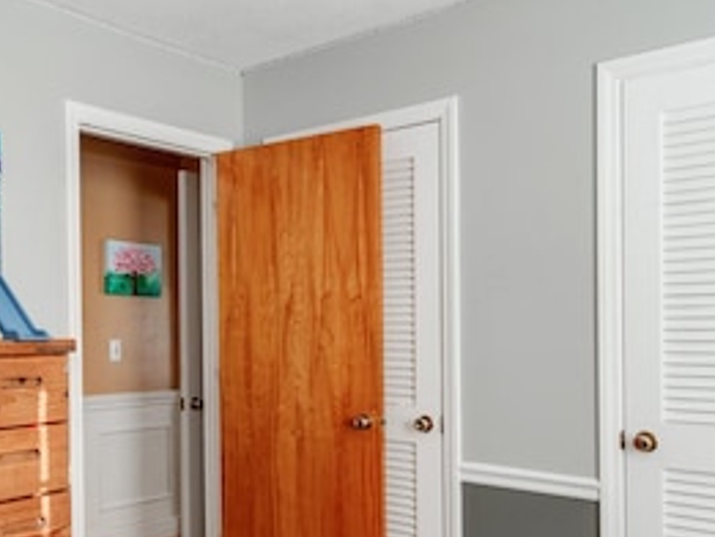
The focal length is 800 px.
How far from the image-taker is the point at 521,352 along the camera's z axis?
9.35ft

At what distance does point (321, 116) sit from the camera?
11.1 feet

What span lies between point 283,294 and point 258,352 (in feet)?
0.88

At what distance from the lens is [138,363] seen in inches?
176

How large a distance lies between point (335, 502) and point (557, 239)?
1.25m

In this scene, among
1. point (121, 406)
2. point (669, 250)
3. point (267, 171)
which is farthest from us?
point (121, 406)

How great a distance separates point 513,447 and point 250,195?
1.43 m

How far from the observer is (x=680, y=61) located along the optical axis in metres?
2.65

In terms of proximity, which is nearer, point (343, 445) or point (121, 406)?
point (343, 445)

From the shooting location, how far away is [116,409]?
4.27m

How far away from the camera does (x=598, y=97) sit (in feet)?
9.08

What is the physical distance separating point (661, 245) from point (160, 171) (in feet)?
9.75

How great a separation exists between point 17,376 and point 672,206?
1.98 metres

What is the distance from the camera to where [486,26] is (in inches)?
118

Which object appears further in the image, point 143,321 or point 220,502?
point 143,321

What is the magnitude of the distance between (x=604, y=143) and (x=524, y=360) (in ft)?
2.40

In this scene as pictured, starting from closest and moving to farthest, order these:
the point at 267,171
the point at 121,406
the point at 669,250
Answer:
1. the point at 669,250
2. the point at 267,171
3. the point at 121,406

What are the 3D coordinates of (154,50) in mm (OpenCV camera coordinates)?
(-833, -873, 3202)

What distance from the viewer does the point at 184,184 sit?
3790 millimetres

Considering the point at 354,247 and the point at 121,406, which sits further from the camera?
the point at 121,406

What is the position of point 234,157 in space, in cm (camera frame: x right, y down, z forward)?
(-54, -46, 339)

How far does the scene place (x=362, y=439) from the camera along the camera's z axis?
3.02 metres

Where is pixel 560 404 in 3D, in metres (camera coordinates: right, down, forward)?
(0.64, 0.46, 2.77)
